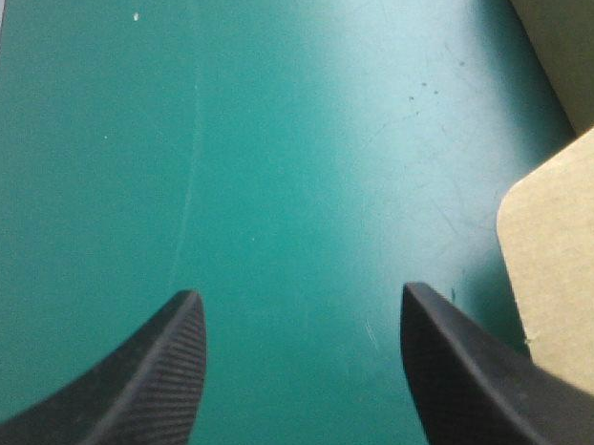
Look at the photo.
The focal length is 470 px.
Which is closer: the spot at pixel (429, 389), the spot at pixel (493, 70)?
That's the spot at pixel (429, 389).
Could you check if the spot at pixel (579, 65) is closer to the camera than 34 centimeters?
yes
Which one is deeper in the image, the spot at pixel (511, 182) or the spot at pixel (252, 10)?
The spot at pixel (252, 10) is the farther one.
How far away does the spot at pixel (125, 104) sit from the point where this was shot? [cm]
Estimated at 38 centimeters.
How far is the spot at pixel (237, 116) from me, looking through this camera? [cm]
Its depth is about 36 centimeters.
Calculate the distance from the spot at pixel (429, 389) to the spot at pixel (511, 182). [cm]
About 23 centimeters.
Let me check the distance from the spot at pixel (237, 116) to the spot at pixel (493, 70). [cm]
Close to 19 centimeters.
